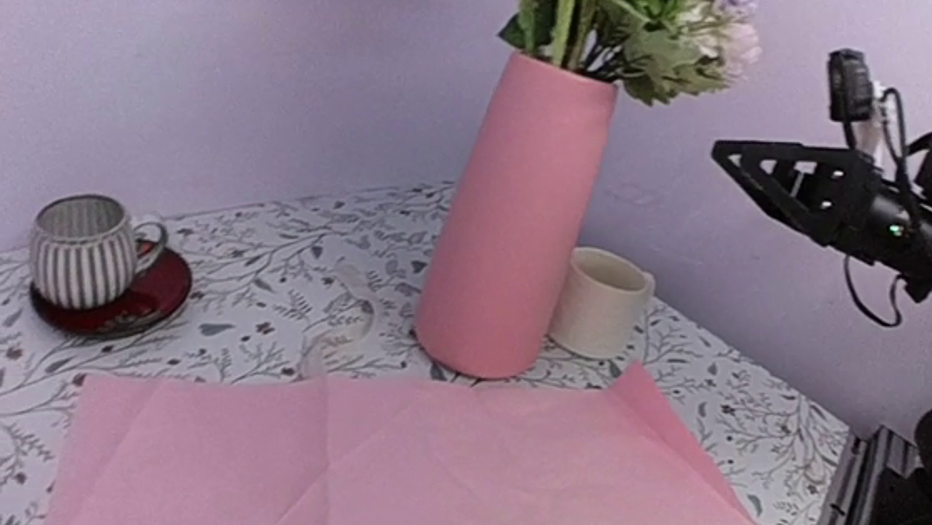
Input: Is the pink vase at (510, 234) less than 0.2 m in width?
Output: Yes.
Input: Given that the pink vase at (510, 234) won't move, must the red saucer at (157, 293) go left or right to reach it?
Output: Right.
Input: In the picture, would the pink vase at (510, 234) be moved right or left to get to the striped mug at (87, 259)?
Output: Left.
